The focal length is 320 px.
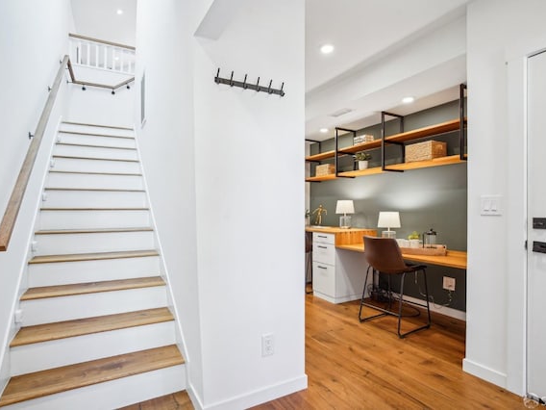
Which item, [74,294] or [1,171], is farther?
[74,294]

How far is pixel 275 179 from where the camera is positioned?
2010mm

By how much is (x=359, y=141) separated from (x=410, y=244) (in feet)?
4.91

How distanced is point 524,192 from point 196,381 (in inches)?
90.0

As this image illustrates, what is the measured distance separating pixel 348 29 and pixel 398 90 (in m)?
0.84

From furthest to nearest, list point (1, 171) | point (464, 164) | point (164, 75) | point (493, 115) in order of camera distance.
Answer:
point (464, 164)
point (164, 75)
point (493, 115)
point (1, 171)

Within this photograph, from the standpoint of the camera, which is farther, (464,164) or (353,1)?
(464,164)

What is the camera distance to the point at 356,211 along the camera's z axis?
4.78 m

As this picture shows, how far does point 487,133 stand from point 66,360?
10.2 feet

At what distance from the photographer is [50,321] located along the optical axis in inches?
85.4

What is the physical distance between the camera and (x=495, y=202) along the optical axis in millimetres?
2122

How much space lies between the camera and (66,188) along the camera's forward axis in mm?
3156

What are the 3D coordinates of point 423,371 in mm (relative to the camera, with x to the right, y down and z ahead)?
(1103, 1214, 2321)

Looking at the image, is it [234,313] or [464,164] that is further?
[464,164]

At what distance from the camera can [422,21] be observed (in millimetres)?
2553

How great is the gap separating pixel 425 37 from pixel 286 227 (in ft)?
6.93

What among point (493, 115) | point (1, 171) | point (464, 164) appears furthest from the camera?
point (464, 164)

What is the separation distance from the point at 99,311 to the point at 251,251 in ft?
4.08

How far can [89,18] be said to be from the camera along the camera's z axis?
5.78 meters

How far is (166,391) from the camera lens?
2.01m

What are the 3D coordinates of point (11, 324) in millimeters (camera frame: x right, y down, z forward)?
(-1537, 703, 1922)

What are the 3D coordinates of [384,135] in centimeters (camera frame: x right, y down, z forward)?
(132, -83, 378)

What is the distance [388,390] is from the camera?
2076 millimetres
